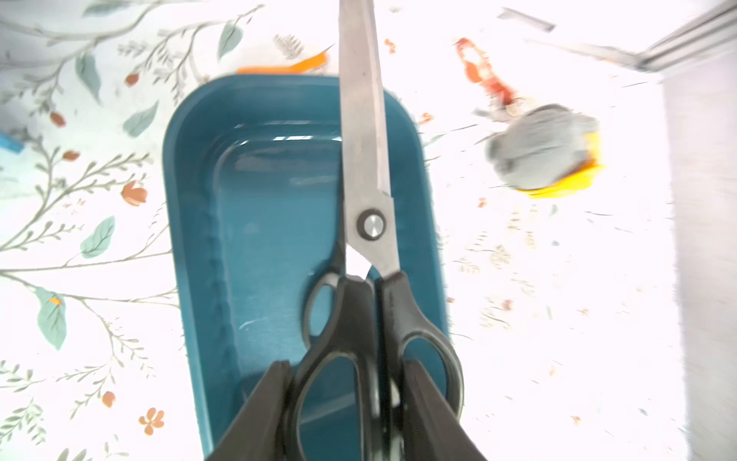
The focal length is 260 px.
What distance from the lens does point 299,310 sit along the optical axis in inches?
8.49

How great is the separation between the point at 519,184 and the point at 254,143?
0.901 ft

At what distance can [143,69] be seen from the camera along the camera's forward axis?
0.622 feet

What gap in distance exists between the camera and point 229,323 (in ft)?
0.655

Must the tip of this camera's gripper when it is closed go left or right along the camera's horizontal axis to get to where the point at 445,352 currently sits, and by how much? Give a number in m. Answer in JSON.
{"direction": "right", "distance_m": 0.031}

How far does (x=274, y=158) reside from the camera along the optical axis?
214 millimetres

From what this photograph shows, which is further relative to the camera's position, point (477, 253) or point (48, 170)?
point (477, 253)

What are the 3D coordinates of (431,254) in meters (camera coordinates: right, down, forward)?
(0.061, 0.019, 0.197)

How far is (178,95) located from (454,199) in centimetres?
26.1

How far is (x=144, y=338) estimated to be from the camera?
0.181m

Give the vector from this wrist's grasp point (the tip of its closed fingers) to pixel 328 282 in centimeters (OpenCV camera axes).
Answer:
(-2.0, -0.7, 12.6)

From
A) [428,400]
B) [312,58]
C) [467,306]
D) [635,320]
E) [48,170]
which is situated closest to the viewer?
[428,400]

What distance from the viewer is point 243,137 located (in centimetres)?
20.8

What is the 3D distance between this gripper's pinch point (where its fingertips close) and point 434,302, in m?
0.124

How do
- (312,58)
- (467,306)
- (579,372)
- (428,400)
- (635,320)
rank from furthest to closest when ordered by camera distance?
1. (635,320)
2. (579,372)
3. (467,306)
4. (312,58)
5. (428,400)

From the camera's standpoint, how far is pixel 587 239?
33.2cm

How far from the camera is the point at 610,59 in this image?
37.8 cm

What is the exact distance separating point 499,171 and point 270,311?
274 mm

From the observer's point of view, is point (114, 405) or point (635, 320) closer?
point (114, 405)

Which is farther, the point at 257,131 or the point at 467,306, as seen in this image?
the point at 467,306

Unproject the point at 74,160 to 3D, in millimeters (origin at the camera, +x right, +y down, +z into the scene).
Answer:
(-188, -43, 174)

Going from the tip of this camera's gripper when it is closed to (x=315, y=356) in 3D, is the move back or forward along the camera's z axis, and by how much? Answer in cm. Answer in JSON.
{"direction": "back", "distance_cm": 2.0}

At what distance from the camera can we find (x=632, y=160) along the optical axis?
1.222 ft

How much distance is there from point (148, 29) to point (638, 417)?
674mm

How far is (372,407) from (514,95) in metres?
0.367

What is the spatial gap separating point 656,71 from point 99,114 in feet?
2.343

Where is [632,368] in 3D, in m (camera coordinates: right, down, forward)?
(0.378, 0.176, 0.347)
